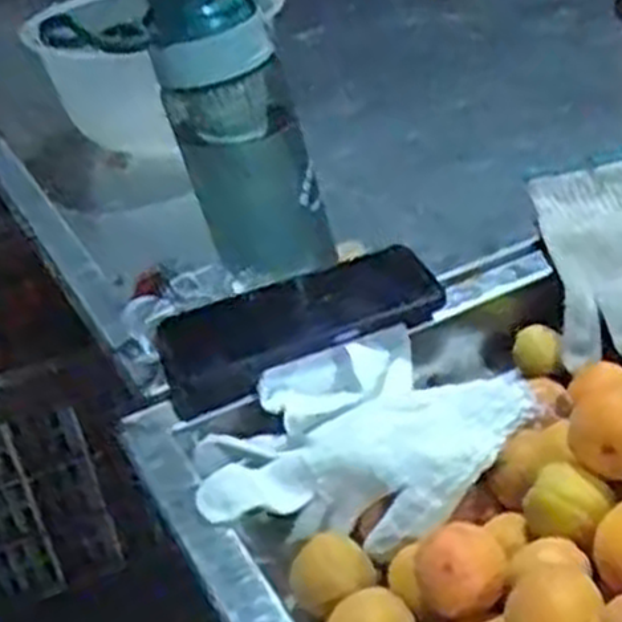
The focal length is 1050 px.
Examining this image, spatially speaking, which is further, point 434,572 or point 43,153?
point 43,153

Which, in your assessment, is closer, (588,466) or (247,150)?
(588,466)

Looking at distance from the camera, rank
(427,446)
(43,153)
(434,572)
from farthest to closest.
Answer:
(43,153), (427,446), (434,572)

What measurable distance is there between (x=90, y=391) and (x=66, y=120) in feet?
1.213

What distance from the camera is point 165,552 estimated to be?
3.915 feet

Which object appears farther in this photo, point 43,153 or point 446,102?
point 43,153

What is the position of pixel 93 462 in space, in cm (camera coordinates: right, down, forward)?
(-22.1, 15.5, 111.0)

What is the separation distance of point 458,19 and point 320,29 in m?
0.161

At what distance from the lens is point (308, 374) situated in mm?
619

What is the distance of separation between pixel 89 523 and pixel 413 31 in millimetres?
645

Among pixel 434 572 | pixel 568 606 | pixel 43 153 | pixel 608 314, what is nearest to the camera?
pixel 568 606

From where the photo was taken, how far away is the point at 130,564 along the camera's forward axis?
1.192m

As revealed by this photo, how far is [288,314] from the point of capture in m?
0.664

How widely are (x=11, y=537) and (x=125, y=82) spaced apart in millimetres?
490

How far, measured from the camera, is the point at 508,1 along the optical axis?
1219 millimetres

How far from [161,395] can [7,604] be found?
2.089 feet

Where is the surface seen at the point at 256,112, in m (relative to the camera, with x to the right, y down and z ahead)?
(-0.034, -0.127, 0.675)

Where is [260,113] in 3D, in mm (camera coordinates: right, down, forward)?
(-32, -127, 678)

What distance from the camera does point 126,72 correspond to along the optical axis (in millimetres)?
1112

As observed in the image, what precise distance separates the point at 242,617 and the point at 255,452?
0.424 feet

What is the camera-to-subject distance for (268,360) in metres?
0.630

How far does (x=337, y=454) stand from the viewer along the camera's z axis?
551mm

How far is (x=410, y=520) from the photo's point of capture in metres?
0.530
